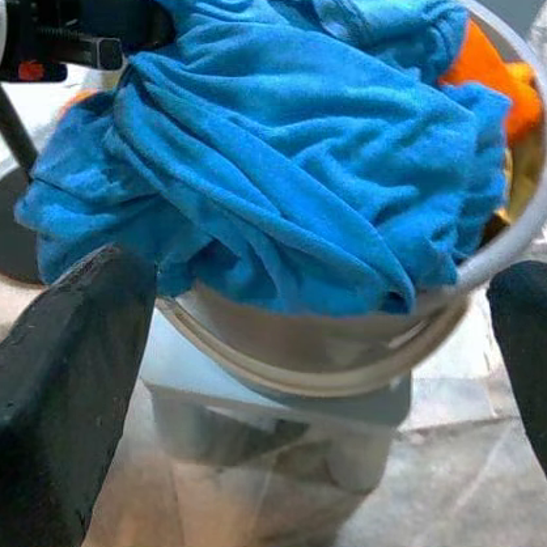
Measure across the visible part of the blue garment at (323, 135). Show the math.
Physical size ≈ 23.4 cm
Opposite edges: (62, 120), (503, 146)
Size in the image = √((503 − 62)² + (146 − 120)²) = 442 px
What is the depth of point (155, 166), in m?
0.245
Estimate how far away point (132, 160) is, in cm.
25.1
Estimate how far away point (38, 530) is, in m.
0.065
